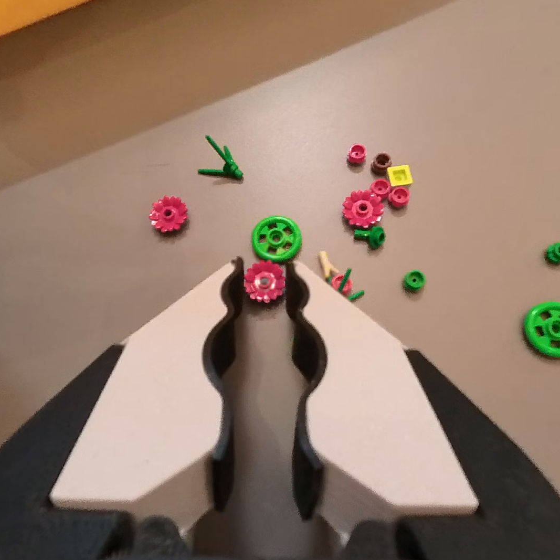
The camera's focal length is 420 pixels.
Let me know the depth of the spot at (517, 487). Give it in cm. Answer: ~6.5 centimetres
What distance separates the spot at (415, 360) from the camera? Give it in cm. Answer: ~9.1 centimetres
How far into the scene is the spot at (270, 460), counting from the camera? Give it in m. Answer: ~0.140 metres
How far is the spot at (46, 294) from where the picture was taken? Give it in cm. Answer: ~16.3 centimetres
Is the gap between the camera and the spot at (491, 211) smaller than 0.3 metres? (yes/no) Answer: yes
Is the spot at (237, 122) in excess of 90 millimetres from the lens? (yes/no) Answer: yes
